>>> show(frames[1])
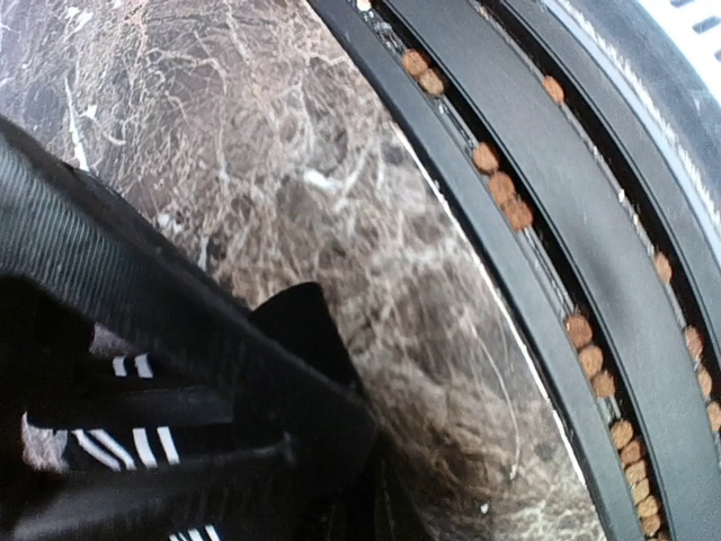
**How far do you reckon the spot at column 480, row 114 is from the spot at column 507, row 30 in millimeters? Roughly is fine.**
31

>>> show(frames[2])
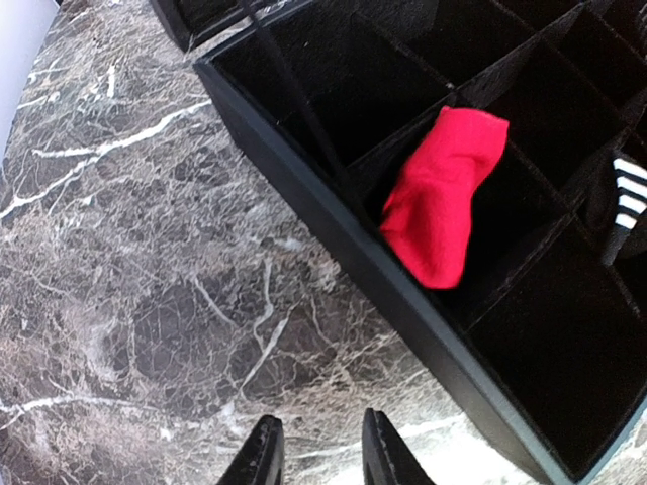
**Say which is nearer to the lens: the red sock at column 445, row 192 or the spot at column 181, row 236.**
red sock at column 445, row 192

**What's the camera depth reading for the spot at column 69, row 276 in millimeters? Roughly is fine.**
195

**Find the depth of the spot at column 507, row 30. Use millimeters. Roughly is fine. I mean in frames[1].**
92

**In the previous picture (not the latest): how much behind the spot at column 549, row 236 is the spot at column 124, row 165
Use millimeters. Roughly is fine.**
40

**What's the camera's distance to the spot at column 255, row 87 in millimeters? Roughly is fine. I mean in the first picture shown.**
112

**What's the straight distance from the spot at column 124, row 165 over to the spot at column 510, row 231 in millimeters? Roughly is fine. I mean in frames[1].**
136

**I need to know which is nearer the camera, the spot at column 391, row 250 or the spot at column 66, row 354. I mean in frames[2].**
spot at column 391, row 250

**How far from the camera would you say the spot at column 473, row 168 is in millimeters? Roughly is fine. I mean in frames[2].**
138

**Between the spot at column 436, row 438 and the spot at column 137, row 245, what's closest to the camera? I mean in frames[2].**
spot at column 436, row 438

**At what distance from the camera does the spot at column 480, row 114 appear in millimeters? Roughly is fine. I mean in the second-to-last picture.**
92

